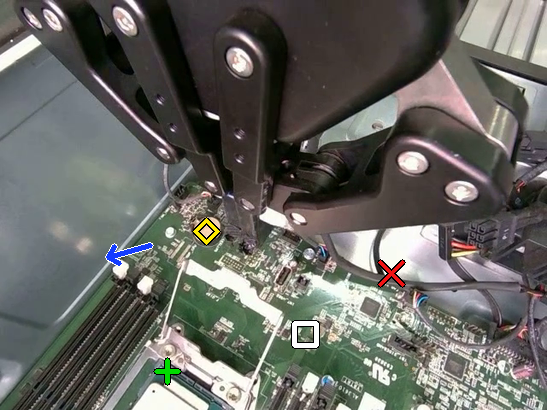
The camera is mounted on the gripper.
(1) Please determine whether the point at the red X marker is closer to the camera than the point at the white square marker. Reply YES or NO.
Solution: NO.
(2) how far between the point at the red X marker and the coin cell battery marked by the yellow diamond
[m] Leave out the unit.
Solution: 0.137
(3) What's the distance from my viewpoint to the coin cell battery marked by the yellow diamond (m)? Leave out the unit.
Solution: 0.240
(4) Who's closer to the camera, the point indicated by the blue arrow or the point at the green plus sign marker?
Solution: point at the green plus sign marker
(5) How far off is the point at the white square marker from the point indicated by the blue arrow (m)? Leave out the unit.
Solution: 0.140
